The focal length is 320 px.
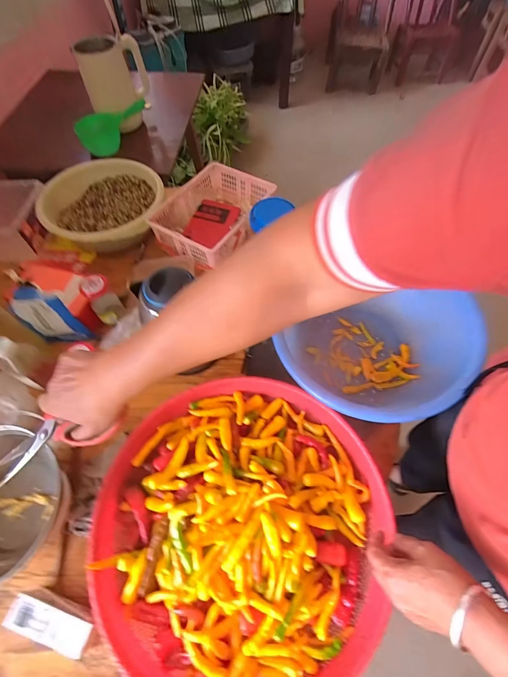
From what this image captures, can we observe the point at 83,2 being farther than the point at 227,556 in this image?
Yes

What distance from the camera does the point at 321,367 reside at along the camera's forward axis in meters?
0.683

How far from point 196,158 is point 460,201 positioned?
5.520 feet

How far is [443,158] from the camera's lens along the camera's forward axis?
17.2cm

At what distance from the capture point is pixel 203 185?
2.956ft

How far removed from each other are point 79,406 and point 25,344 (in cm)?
33.9

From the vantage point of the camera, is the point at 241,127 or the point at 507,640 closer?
the point at 507,640

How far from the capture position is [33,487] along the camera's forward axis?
0.531 metres

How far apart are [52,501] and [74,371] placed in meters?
0.305

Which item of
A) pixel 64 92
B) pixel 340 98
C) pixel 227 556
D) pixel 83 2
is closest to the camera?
pixel 227 556

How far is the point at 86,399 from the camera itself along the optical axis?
1.139ft

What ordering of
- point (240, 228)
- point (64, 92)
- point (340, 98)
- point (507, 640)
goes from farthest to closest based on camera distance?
1. point (340, 98)
2. point (64, 92)
3. point (240, 228)
4. point (507, 640)

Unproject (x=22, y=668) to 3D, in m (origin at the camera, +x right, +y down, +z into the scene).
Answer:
(-0.335, 0.479, 0.470)

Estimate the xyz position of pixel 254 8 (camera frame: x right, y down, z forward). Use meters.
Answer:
(0.001, -1.647, 1.617)

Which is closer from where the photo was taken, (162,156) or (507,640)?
(507,640)

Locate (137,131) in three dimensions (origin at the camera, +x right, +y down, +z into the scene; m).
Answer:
(-0.385, -0.687, 1.075)

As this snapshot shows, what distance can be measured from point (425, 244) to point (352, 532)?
50.9cm

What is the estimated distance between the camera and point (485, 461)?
14.09 inches

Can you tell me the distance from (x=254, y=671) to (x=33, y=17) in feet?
5.278

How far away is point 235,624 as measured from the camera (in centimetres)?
45.3

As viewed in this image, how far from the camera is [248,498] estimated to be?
0.497 meters

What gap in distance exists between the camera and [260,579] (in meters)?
0.463

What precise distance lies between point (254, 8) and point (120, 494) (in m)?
2.202
